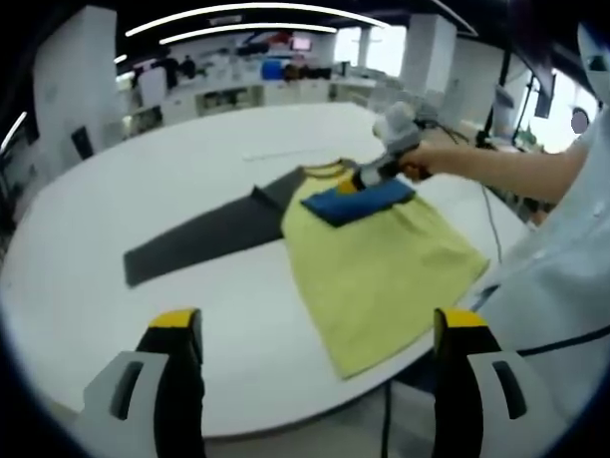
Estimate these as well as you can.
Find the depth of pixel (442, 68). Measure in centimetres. ~251.1 centimetres
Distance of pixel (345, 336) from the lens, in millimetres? ~242 millimetres
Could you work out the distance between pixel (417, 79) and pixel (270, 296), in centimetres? ~462.7 centimetres
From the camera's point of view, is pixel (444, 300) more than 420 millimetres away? No
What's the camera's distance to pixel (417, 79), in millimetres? ~2961 millimetres
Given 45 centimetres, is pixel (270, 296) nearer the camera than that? Yes
